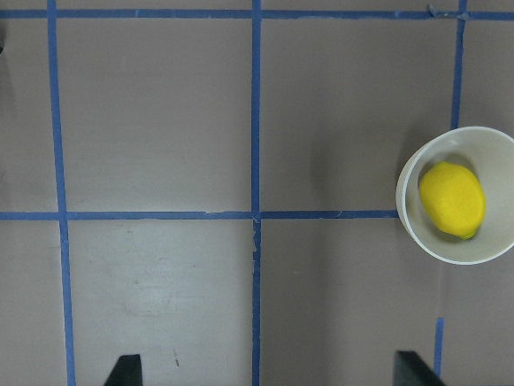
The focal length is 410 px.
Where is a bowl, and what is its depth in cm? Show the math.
Location: (483, 150)
Edges: (454, 130), (454, 263)
Apparent span = 263 - 130 = 133 px
Actual span ~ 14.6 cm
Distance = focal length * actual span / apparent span = 410 * 14.6 / 133 = 45.0 cm
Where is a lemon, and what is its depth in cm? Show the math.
Location: (452, 195)
Edges: (432, 166), (475, 231)
Apparent span = sqrt((475 - 432)**2 + (231 - 166)**2) = 78 px
Actual span ~ 8.9 cm
Distance = focal length * actual span / apparent span = 410 * 8.9 / 78 = 46.8 cm
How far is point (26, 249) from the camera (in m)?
0.511
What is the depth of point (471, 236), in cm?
48.9
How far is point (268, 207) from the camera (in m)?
0.510
